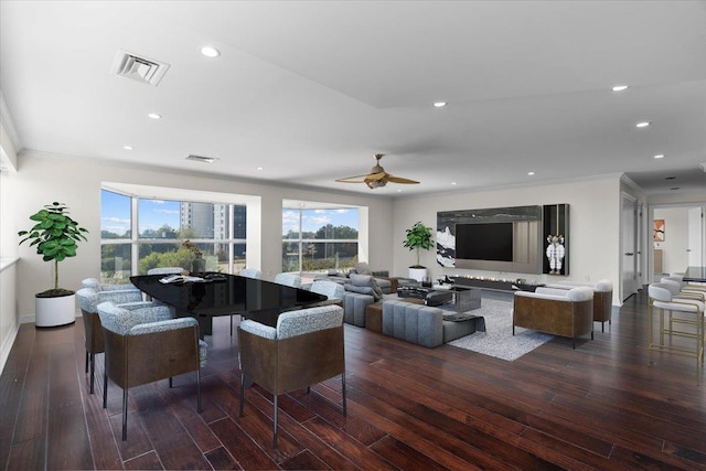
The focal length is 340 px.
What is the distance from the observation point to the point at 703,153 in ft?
16.0

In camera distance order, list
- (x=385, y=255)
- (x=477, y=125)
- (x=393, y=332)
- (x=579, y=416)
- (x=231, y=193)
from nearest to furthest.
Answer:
(x=579, y=416)
(x=477, y=125)
(x=393, y=332)
(x=231, y=193)
(x=385, y=255)

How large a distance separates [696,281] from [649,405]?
356 cm

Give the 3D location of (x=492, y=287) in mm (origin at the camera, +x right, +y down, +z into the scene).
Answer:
(3321, 1234, 8195)

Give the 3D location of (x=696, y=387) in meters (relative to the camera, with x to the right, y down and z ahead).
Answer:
(3.07, 1.36, 3.08)

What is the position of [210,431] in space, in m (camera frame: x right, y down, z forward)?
(-0.97, 1.33, 2.34)

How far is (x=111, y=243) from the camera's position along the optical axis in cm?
644

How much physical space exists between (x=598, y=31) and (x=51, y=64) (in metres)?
3.53

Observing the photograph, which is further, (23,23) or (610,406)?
(610,406)

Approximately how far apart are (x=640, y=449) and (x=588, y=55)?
243cm

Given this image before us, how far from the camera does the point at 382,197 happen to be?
10.5 m

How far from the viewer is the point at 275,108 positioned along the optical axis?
11.1 ft

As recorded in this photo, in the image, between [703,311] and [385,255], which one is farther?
[385,255]

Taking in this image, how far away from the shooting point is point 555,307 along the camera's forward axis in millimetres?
4277

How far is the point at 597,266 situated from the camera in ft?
22.6

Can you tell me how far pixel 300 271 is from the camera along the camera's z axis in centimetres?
965

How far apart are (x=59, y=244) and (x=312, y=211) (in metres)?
5.98

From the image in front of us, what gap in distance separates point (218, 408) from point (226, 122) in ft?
9.35

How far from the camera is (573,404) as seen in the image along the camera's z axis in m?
2.77

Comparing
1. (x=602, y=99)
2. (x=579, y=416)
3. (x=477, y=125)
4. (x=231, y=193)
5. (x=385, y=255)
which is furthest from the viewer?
(x=385, y=255)

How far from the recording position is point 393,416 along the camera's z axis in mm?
2561

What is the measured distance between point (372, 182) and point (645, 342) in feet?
13.3

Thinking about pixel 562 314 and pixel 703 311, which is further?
pixel 562 314
